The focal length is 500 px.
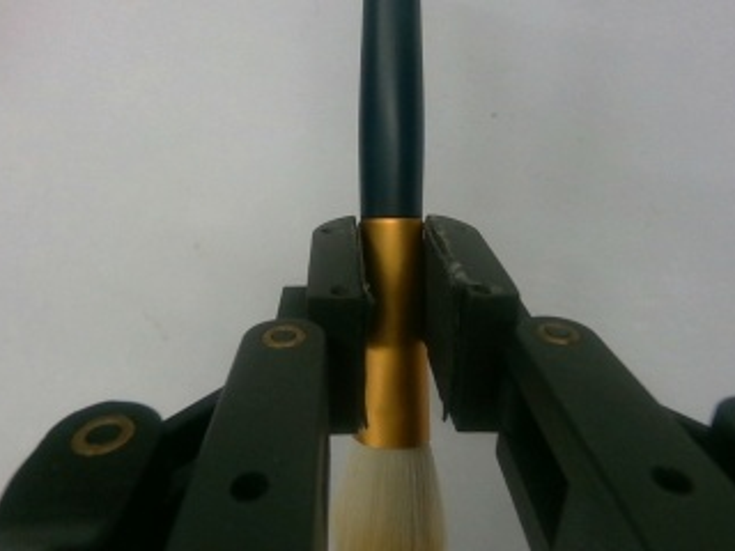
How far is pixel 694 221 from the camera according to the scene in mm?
138

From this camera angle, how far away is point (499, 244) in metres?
0.152

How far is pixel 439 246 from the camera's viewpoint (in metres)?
0.085

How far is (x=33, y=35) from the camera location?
212 millimetres

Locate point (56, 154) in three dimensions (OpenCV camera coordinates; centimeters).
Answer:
(-13.0, -5.0, 20.3)

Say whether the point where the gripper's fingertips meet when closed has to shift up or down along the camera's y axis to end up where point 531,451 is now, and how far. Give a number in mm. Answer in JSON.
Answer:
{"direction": "down", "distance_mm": 18}

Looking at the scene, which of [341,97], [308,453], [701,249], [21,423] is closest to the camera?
[308,453]

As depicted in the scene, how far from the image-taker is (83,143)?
0.200m

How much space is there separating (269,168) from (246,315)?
0.172 ft

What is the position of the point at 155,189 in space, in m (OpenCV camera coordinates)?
(-0.081, -0.033, 0.188)

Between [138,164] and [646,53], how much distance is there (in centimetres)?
17.7

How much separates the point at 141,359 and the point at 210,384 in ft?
0.101

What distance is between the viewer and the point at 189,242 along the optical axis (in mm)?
182

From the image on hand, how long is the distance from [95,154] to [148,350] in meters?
0.083

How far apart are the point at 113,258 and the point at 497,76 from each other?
154 millimetres

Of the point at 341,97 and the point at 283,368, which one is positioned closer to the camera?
the point at 283,368

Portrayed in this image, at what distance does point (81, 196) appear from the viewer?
198mm

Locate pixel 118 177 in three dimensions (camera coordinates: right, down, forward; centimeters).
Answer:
(-9.8, -3.9, 19.4)

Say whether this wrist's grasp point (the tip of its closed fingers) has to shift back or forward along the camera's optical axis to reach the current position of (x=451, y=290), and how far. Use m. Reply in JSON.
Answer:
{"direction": "back", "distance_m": 0.036}

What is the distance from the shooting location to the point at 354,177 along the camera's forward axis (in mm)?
167

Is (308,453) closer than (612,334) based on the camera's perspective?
Yes

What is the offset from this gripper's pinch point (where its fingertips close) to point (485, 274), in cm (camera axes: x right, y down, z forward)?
(1.2, -0.7, -3.5)

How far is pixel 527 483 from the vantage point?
0.227 feet

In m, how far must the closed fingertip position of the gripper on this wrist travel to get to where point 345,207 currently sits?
0.063

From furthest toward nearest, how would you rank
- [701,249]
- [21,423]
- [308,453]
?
[21,423], [701,249], [308,453]

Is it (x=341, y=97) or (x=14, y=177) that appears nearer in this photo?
(x=341, y=97)

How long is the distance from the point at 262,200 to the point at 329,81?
4.7cm
